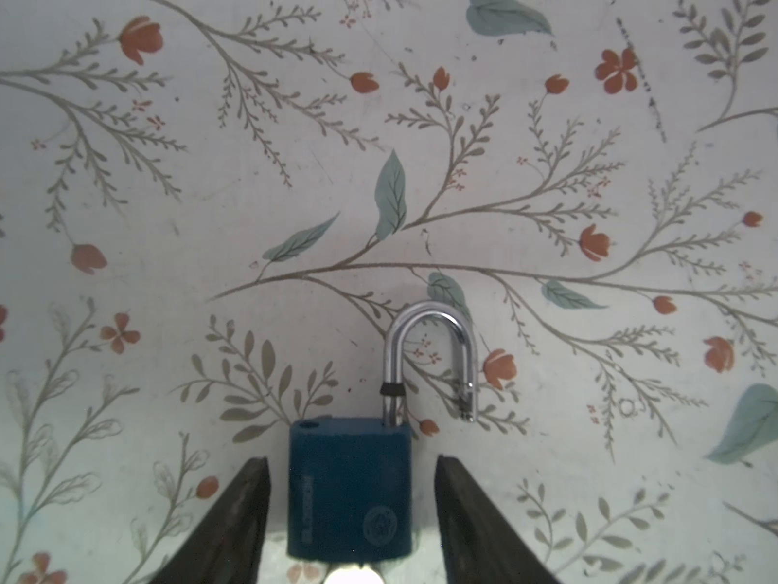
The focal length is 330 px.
What distance is the small blue steel-shackled padlock at (348, 455) from the robot's fingertips in cm?
Approximately 0.6 cm
Give the end-effector-frame move to the silver shackle at (426, 309), all three parts. (Unit: cm)
2.6 cm right, 3.3 cm up, 3.4 cm forward
